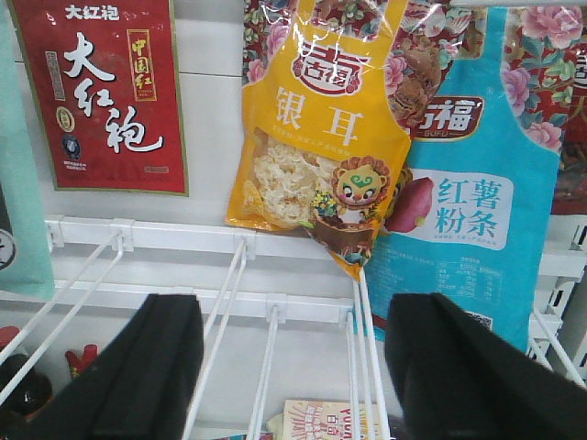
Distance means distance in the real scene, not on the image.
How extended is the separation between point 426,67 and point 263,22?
0.514 ft

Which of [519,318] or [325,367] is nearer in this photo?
[519,318]

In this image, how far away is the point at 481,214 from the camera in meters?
0.41

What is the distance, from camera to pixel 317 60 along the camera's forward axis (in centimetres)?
40.5

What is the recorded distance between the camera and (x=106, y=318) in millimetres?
637

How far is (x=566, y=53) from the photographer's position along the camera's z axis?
1.132ft

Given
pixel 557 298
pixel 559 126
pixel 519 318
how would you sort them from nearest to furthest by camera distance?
pixel 559 126 < pixel 519 318 < pixel 557 298

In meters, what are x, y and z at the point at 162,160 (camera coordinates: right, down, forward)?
(-0.136, -0.052, 0.476)

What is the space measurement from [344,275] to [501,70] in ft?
1.02

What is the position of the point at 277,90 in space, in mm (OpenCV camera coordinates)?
(-15, -114, 431)

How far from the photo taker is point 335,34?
0.40m

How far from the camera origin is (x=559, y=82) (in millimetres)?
351

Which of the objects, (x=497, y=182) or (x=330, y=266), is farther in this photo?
(x=330, y=266)

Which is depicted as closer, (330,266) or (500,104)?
(500,104)

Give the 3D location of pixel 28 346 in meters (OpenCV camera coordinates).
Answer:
(-0.380, 0.197, 0.660)

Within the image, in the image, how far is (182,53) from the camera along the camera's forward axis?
18.57 inches

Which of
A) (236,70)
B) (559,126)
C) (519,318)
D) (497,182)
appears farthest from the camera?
(236,70)

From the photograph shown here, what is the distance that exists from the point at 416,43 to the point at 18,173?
305 mm

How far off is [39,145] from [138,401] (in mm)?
520

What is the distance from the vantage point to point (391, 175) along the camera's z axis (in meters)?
0.43

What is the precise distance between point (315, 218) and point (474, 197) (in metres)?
0.15

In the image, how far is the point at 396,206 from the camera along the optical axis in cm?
44.6

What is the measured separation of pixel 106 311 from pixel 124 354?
603 mm
